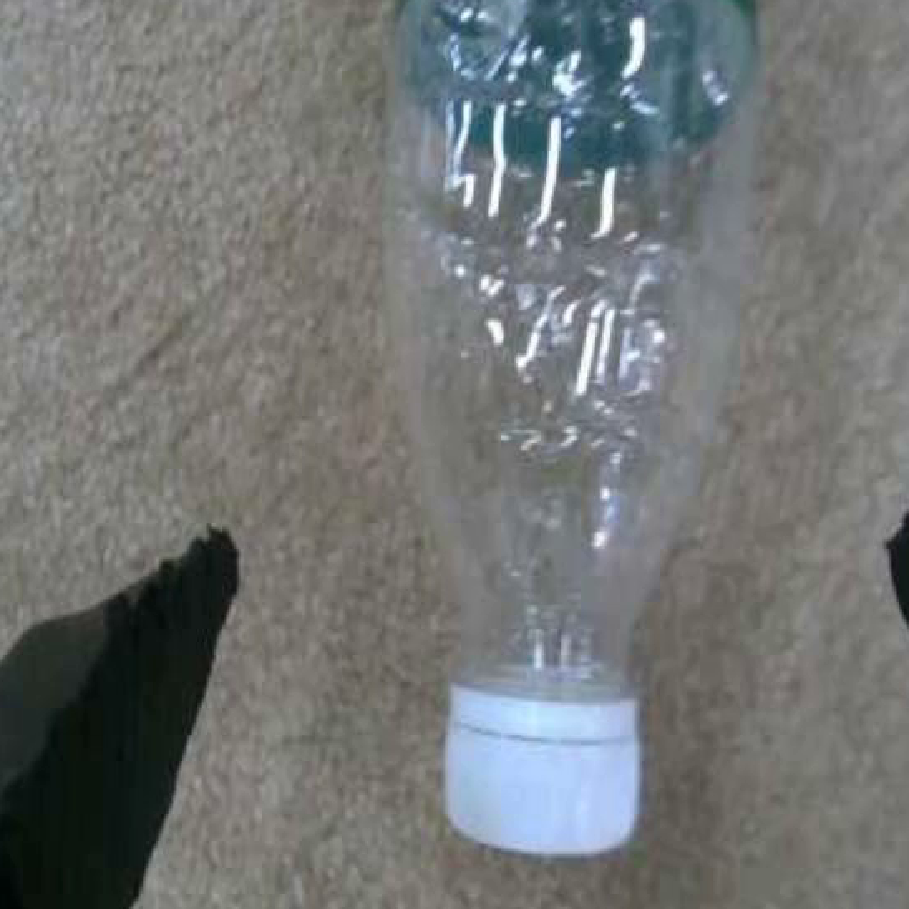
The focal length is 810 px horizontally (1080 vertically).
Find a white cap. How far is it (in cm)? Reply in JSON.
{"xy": [541, 772], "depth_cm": 11.6}
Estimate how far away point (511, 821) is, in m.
0.12
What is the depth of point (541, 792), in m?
0.12
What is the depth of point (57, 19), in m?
0.17
